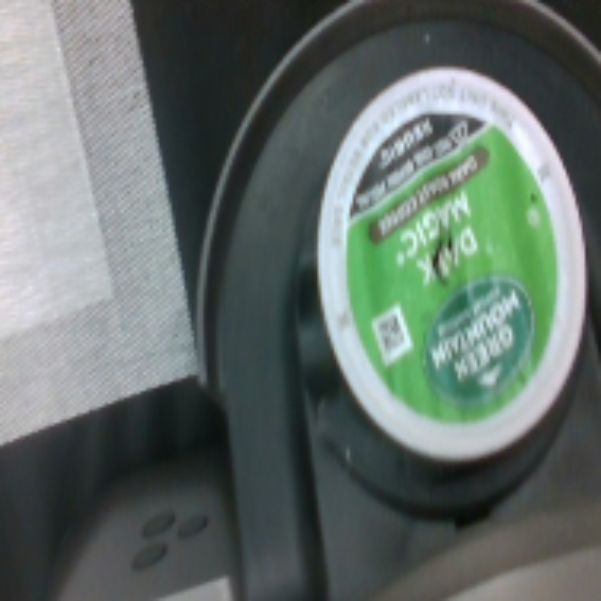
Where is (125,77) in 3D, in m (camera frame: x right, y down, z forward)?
(-0.096, -0.081, 0.430)

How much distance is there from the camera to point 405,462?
15.1 cm

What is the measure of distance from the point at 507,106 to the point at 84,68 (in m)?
0.325

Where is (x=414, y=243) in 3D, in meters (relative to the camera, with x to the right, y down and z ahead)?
(0.022, -0.007, 0.149)

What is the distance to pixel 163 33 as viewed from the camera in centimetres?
42.5

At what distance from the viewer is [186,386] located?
0.454m

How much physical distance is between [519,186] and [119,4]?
1.053 feet

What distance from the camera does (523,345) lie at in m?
0.145

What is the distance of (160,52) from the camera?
1.399ft

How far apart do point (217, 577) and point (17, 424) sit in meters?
0.188

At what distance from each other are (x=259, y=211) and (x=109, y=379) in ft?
0.981

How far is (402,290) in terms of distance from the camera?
14.9cm

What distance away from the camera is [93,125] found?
434 millimetres

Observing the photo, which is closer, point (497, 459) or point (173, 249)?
point (497, 459)

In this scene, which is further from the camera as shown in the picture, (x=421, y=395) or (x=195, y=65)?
(x=195, y=65)

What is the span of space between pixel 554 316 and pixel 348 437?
43 mm

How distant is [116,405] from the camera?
0.459 m

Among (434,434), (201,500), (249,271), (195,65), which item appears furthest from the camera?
(195,65)

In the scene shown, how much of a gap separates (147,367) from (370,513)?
312mm

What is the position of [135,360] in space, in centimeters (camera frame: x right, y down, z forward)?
(-9.6, 2.3, 45.5)

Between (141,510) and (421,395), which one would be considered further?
(141,510)

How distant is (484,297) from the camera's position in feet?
0.480

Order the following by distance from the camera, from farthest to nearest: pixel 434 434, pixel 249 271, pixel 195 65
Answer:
1. pixel 195 65
2. pixel 249 271
3. pixel 434 434
